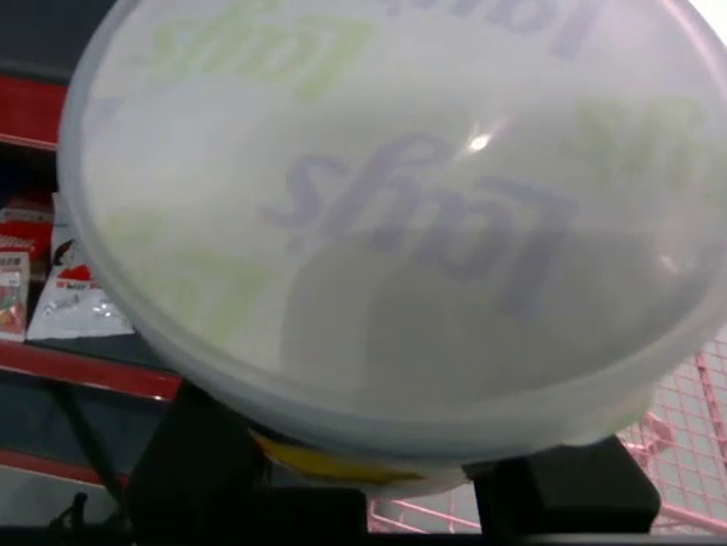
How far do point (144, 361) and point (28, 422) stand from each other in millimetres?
511

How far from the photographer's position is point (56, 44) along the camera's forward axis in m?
0.307

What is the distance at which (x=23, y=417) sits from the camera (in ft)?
3.027

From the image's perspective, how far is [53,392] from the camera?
0.954m

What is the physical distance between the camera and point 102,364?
620 millimetres

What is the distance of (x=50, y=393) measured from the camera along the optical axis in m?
0.952

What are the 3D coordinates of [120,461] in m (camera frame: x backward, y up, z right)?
(-0.912, -0.365, -0.470)

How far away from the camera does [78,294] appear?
0.628 metres

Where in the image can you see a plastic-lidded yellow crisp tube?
(414, 213)

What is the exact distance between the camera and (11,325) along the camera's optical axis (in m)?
0.613

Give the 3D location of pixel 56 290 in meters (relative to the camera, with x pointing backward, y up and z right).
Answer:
(-0.628, -0.024, -0.413)

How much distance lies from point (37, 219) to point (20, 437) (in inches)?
19.58

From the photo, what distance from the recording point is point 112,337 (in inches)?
24.71

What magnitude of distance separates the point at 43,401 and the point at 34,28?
86.7 cm
